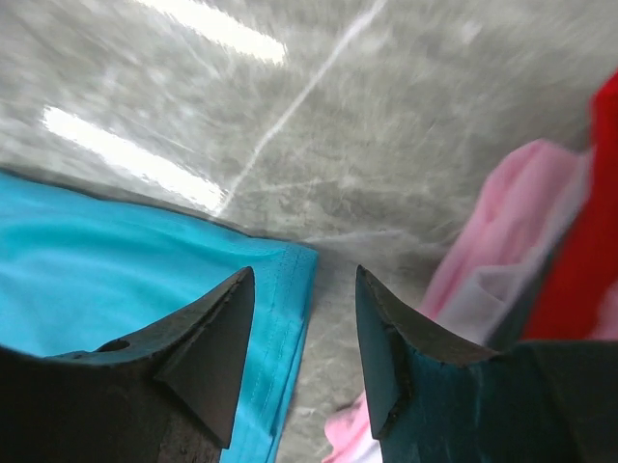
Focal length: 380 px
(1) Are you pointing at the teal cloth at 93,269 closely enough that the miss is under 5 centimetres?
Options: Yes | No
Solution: No
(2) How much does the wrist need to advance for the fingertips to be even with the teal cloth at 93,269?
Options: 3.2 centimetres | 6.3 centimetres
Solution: 3.2 centimetres
